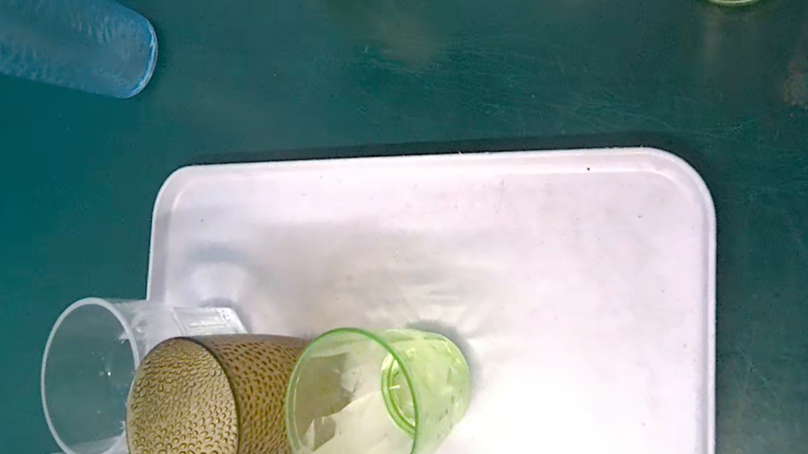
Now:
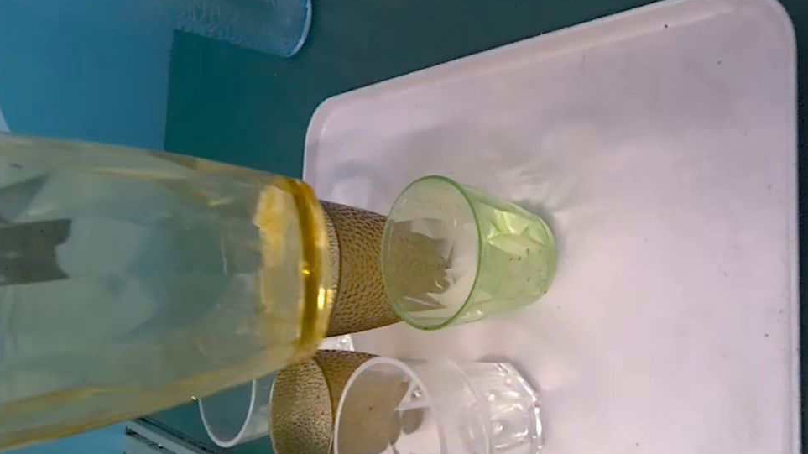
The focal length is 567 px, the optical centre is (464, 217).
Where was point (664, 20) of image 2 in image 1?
[586, 163]
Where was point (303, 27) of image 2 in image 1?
[146, 66]
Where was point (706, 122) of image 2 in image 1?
[626, 272]
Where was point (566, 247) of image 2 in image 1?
[482, 377]
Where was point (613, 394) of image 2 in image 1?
out of view
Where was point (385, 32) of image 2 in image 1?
[261, 99]
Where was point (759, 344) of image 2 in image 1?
out of view
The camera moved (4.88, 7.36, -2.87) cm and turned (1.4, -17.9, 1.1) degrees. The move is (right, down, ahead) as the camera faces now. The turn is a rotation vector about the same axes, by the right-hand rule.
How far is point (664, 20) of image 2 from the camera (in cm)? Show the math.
Match in image 1: (586, 163)
Lens distortion: small, but non-square pixels can throw off triangulation
Depth by eye ~ 29.3 cm
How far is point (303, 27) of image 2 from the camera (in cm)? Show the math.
Match in image 1: (146, 66)
Lens distortion: small, but non-square pixels can throw off triangulation
Depth by eye ~ 53.7 cm
